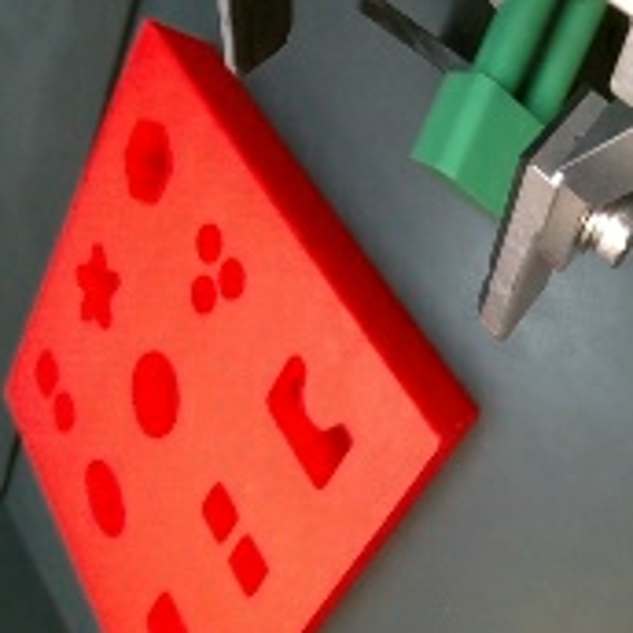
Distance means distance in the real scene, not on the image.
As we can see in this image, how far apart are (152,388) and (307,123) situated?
14.5cm

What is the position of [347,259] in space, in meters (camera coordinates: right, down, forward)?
(0.015, -0.021, 0.279)

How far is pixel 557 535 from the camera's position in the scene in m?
0.253

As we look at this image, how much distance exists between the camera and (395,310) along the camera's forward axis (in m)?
0.277

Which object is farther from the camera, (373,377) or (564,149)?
(373,377)

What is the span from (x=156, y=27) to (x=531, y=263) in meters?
0.256

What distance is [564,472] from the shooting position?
9.81 inches

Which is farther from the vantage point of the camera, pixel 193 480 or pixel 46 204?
pixel 46 204

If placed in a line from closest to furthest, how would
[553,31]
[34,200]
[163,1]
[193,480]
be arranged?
[553,31] → [193,480] → [163,1] → [34,200]

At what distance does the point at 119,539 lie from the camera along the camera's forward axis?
0.344 m

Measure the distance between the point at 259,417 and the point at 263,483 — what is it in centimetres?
2.4

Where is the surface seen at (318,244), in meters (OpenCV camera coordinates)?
(0.001, -0.025, 0.269)

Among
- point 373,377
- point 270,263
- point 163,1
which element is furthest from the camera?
point 163,1

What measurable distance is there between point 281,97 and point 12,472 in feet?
1.172

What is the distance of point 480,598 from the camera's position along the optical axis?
27.4cm

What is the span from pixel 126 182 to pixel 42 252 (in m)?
0.149

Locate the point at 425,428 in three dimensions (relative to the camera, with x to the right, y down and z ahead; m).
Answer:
(0.043, 0.033, 0.231)

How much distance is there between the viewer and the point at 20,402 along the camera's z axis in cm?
39.8

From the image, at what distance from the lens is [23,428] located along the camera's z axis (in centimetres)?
39.7

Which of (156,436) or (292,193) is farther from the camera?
(156,436)

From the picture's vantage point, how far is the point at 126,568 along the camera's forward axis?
0.342 m

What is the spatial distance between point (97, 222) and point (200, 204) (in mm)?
85

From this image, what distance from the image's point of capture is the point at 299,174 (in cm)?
30.8
